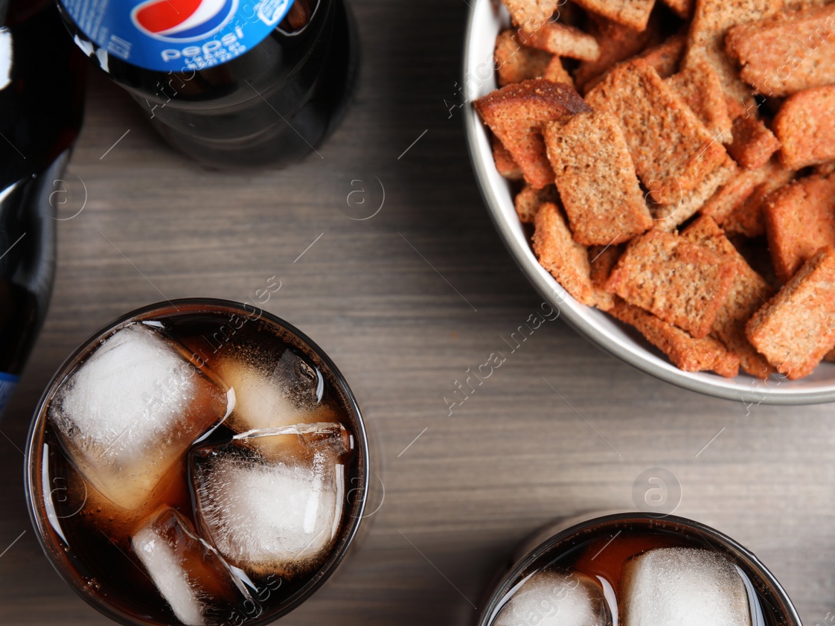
<question>Estimate the dark brown soda @ <114, 538>'s real width, not how big it looks in the image. (Unit: centimeters) Round it.</question>
<answer>7 cm</answer>
<question>Quick one: is the cola drink @ <196, 469> under 13 cm wide? True or false?</question>
<answer>true</answer>
<question>Looking at the ice cube @ <135, 413>, how wide is it? (Unit: centimeters) Round it.</question>
<answer>3 cm</answer>
